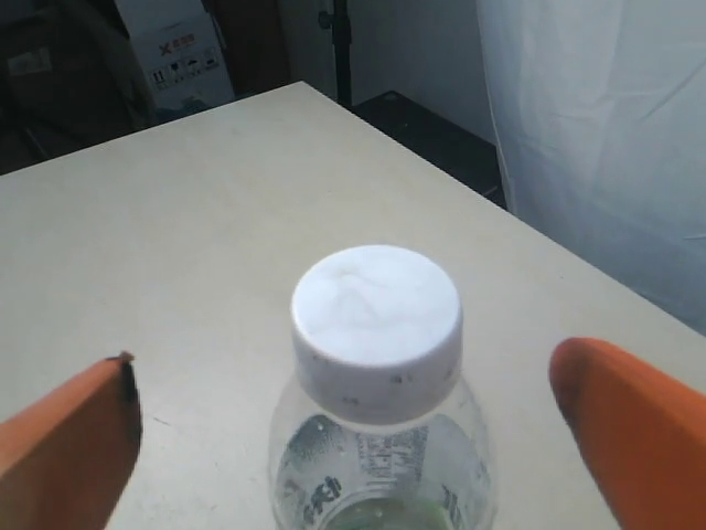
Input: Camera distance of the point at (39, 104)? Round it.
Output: About 150 centimeters from the camera.
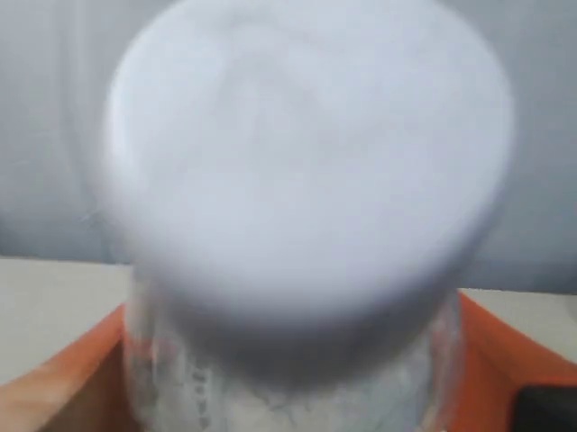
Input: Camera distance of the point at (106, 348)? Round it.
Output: About 9 centimeters from the camera.
